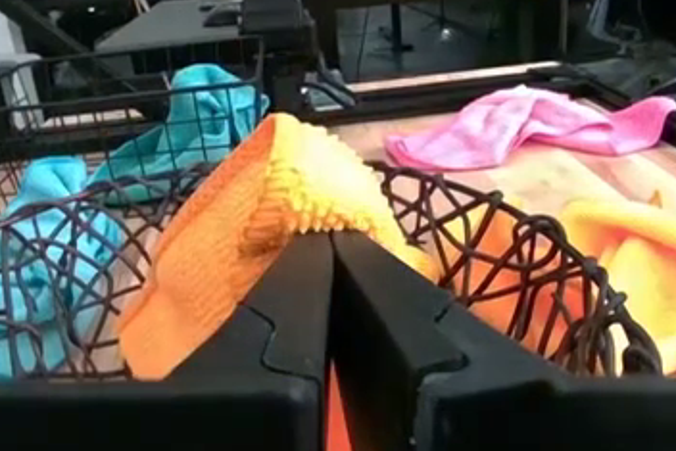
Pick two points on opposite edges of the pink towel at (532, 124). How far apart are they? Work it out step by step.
Real span ≈ 28.8 cm
Opposite edges: (386, 139), (674, 110)
Span in the image = √((674 − 386)² + (139 − 110)²) = 289 px
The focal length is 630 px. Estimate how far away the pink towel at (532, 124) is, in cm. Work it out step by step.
Distance = focal length × real span / span in the image = 630 × 28.8 / 289 = 62.8 cm
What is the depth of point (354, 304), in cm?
8.2
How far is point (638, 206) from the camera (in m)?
0.38
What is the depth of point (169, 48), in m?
1.18
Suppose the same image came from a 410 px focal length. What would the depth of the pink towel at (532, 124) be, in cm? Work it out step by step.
Distance = focal length × real span / span in the image = 410 × 28.8 / 289 = 40.9 cm
